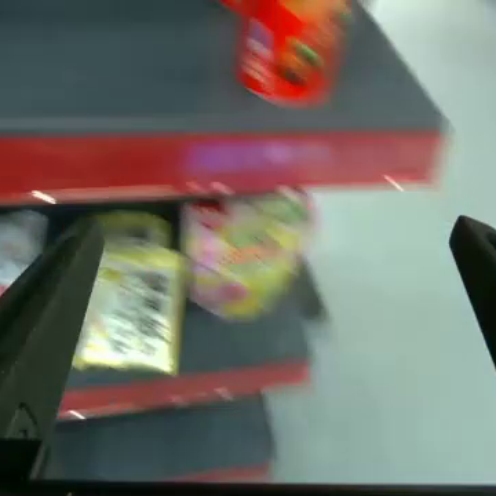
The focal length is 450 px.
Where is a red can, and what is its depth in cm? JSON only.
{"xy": [291, 40], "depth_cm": 28.9}
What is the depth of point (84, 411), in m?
0.62
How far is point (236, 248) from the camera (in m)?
0.59
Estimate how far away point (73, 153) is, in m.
0.28
